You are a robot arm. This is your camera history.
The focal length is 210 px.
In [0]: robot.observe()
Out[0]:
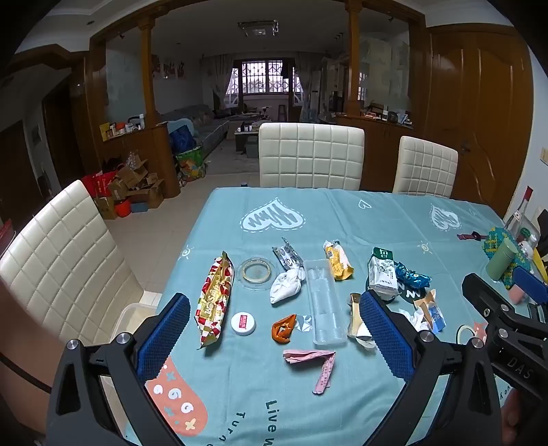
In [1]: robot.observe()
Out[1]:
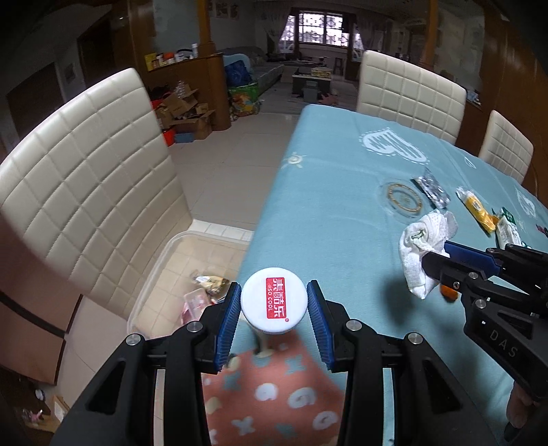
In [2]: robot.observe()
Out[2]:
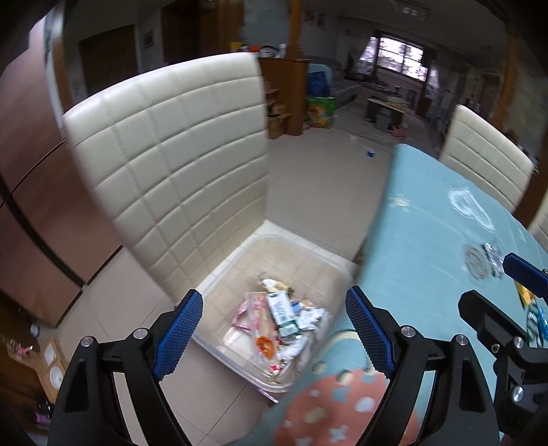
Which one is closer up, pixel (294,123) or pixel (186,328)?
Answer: Between pixel (294,123) and pixel (186,328), the one that comes first in depth is pixel (186,328).
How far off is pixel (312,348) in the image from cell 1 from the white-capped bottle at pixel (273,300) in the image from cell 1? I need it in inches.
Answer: As the crow flies, the white-capped bottle at pixel (273,300) in the image from cell 1 to pixel (312,348) in the image from cell 1 is 3.1 inches.
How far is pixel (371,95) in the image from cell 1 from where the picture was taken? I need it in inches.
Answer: Measured from the camera, pixel (371,95) in the image from cell 1 is 19.9 inches away.
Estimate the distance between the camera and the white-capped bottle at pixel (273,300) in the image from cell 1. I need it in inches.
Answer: From the lens, the white-capped bottle at pixel (273,300) in the image from cell 1 is about 4.5 inches away.
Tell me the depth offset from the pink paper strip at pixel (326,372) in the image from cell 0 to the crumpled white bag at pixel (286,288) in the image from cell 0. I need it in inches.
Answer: The extra depth of the crumpled white bag at pixel (286,288) in the image from cell 0 over the pink paper strip at pixel (326,372) in the image from cell 0 is 4.8 inches.
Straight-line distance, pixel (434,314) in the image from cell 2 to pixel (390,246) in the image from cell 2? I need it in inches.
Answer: Measured point to point, pixel (434,314) in the image from cell 2 and pixel (390,246) in the image from cell 2 are 4.4 inches apart.
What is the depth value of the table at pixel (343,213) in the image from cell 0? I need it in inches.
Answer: The table at pixel (343,213) in the image from cell 0 is at a depth of 22.7 inches.
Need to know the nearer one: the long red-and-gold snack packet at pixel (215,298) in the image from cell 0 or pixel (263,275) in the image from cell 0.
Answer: In the depth comparison of the long red-and-gold snack packet at pixel (215,298) in the image from cell 0 and pixel (263,275) in the image from cell 0, the closer one is the long red-and-gold snack packet at pixel (215,298) in the image from cell 0.
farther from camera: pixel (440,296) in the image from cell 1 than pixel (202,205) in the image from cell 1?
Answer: No
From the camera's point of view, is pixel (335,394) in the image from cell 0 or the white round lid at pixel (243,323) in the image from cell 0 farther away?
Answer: Between pixel (335,394) in the image from cell 0 and the white round lid at pixel (243,323) in the image from cell 0, the one that lies farther from the camera is the white round lid at pixel (243,323) in the image from cell 0.
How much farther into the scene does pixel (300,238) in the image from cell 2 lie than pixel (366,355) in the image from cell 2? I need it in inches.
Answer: The camera's distance to pixel (300,238) in the image from cell 2 is greater than its distance to pixel (366,355) in the image from cell 2 by 19.5 inches.
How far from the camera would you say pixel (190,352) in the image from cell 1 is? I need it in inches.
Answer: From the lens, pixel (190,352) in the image from cell 1 is about 2.4 inches away.
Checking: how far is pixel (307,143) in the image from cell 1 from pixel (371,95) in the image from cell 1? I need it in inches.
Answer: Pixel (307,143) in the image from cell 1 and pixel (371,95) in the image from cell 1 sit about 15.5 inches from each other.
